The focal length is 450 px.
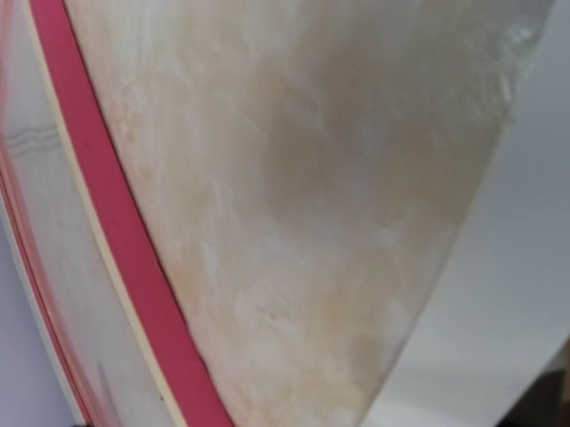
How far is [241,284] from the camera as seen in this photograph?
0.514 ft

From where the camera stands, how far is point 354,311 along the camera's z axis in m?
0.118

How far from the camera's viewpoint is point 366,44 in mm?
95

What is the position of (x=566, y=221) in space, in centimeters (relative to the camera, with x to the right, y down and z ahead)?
(4.9, 0.1, 7.0)

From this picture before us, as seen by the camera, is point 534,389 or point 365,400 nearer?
point 534,389

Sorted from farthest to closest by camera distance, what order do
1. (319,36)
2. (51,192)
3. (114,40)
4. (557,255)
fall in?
(51,192) → (114,40) → (319,36) → (557,255)

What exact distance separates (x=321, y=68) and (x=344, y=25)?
0.012m

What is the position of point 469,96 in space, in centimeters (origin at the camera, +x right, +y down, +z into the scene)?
(3.6, -2.2, 8.0)

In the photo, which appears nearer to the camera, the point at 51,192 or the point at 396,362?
the point at 396,362

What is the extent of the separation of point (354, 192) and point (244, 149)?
0.043 metres

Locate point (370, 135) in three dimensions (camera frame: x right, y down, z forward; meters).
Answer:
(0.020, -0.018, 0.100)

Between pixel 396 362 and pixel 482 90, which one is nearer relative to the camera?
pixel 482 90

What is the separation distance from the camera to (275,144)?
4.94 inches

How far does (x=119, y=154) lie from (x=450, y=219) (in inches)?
6.65

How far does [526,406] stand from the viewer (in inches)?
3.26

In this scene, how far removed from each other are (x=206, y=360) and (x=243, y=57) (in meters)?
0.132

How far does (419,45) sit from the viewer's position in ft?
0.280

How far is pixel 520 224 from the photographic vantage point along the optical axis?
0.077 meters

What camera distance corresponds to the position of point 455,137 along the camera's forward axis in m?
0.085

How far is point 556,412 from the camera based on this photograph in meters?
0.078

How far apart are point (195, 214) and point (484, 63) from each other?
11.9cm

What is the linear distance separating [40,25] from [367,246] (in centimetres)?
21.7

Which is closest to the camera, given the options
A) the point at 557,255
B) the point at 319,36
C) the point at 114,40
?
the point at 557,255
